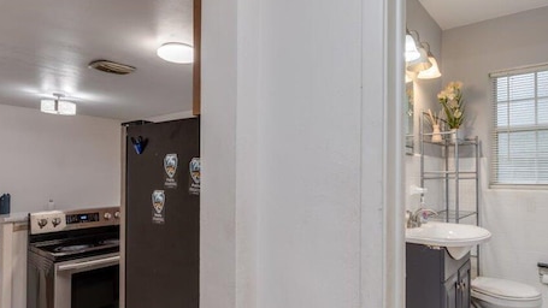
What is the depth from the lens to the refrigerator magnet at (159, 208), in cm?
134.6
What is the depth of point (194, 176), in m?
1.211
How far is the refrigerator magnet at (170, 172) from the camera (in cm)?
130.1
